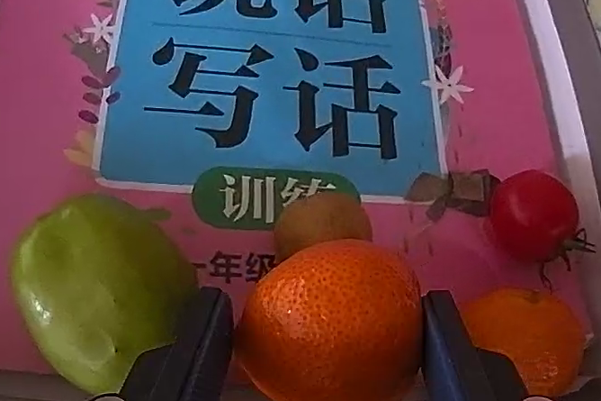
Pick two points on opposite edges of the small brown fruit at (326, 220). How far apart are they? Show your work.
Real span ~ 2.7 cm
Edges: (272, 234), (365, 211)
Span in pixels = sqrt((365 - 272)**2 + (234 - 211)**2) = 96 px
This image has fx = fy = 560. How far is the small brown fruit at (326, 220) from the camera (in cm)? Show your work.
Depth = focal length * real span / span in pixels = 560 * 2.7 / 96 = 15.8 cm
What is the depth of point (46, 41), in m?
0.17
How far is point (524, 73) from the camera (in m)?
0.21
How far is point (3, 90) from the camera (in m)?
0.15
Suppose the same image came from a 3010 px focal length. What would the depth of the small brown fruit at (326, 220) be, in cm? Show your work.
Depth = focal length * real span / span in pixels = 3010 * 2.7 / 96 = 84.7 cm
